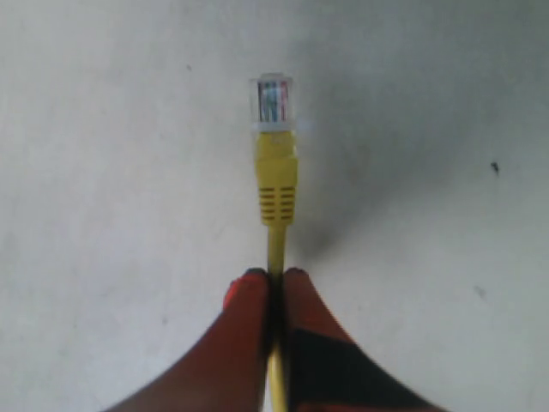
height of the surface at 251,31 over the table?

0 cm.

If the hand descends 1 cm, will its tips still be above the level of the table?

Yep.

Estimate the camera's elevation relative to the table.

14 cm.

